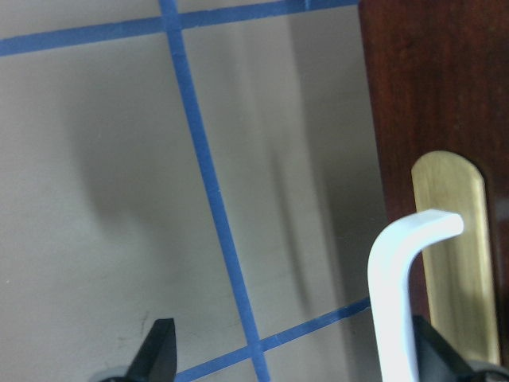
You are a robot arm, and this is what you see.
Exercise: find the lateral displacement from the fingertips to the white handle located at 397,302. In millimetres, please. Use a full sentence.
The lateral offset of the white handle located at 397,302 from the gripper fingertips is 37 millimetres to the right.
